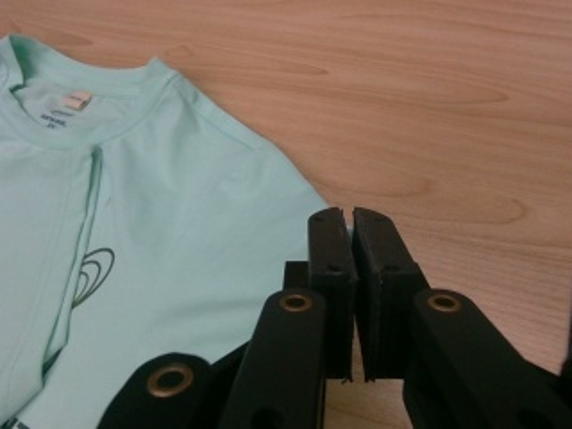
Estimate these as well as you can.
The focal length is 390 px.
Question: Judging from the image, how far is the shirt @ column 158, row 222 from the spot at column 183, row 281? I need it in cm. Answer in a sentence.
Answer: I get 3.6 centimetres.

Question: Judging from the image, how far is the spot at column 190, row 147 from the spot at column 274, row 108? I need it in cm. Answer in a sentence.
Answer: I get 5.2 centimetres.

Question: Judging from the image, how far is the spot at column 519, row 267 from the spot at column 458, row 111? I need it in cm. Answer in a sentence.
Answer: I get 8.5 centimetres.

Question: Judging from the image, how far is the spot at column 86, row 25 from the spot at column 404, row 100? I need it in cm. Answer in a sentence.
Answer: I get 24.0 centimetres.

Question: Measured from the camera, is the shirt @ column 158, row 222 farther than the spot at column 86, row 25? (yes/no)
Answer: No.

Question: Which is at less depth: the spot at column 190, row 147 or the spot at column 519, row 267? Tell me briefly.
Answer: The spot at column 519, row 267, it seems.

